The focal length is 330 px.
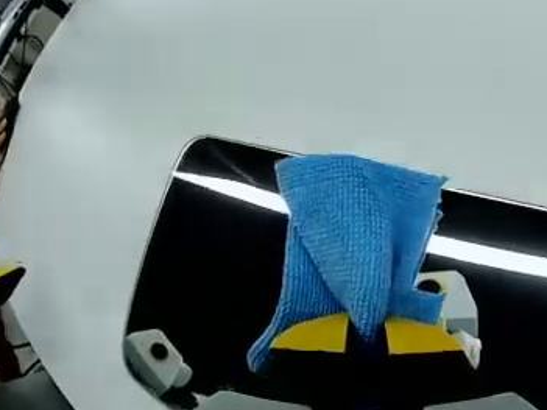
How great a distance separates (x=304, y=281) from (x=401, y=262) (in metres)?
0.036

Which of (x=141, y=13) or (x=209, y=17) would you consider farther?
(x=141, y=13)

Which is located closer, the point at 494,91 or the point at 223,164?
the point at 494,91

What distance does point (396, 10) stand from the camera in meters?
0.172

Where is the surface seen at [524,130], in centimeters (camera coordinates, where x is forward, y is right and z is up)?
(12.2, 12.0, 3.5)

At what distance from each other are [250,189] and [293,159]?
0.050m

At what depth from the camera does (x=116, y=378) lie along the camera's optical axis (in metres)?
0.192

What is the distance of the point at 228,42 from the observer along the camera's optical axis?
0.738 ft

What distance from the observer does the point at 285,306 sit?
0.403ft

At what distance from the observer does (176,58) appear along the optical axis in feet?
0.812

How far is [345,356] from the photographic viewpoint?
81mm

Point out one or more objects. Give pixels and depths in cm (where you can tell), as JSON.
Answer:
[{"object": "mirror", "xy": [206, 258]}, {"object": "white table", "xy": [457, 8], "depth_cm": 15.4}]

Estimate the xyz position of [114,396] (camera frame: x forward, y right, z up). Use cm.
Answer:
(19.0, -12.3, -13.9)

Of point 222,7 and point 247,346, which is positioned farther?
point 222,7

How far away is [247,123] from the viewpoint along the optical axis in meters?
0.192

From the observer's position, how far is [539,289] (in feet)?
0.327

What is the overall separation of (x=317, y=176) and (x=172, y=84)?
0.173 meters

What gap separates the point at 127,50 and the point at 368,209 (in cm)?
31.2
